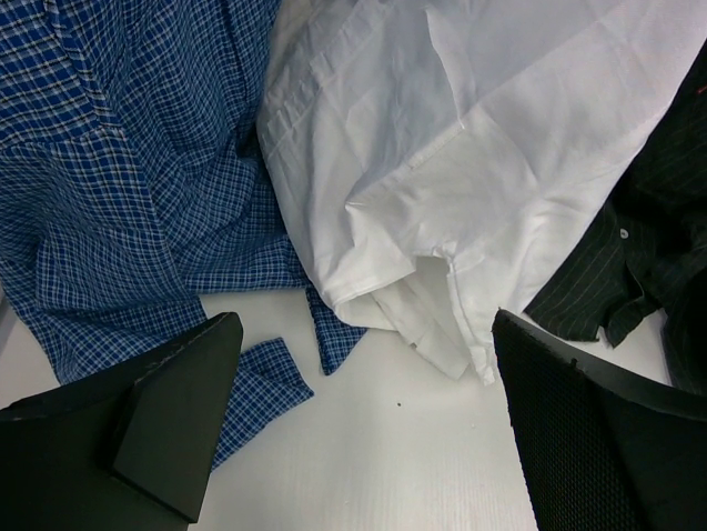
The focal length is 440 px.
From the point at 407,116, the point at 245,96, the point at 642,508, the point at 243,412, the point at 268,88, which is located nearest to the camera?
the point at 642,508

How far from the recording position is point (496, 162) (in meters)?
0.248

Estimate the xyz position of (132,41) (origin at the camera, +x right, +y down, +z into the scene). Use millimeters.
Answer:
(-127, -128, 248)

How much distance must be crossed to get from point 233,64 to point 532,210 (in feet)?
0.860

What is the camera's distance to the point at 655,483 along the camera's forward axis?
0.064 m

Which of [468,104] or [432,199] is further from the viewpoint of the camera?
[432,199]

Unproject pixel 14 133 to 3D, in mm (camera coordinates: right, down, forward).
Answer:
(-148, -57, 189)

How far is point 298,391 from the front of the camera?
34.3 cm

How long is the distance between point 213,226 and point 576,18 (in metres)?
0.305

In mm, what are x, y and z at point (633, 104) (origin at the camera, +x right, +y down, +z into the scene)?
(125, -72, 190)

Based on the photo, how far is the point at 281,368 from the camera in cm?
37.0

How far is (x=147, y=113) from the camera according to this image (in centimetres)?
29.3

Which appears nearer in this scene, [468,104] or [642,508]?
[642,508]

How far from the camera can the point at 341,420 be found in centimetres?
37.0

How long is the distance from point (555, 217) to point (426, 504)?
25.4cm

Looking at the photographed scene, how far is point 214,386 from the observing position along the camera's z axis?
0.411ft

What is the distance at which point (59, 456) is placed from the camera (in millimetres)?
64

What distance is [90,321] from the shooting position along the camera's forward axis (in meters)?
0.343

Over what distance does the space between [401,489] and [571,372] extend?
30.7cm

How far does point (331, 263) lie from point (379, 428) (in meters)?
0.149

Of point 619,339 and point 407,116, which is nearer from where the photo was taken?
point 407,116

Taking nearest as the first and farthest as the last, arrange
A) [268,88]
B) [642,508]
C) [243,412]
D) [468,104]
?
[642,508]
[468,104]
[243,412]
[268,88]

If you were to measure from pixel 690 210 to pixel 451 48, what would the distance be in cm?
30.1
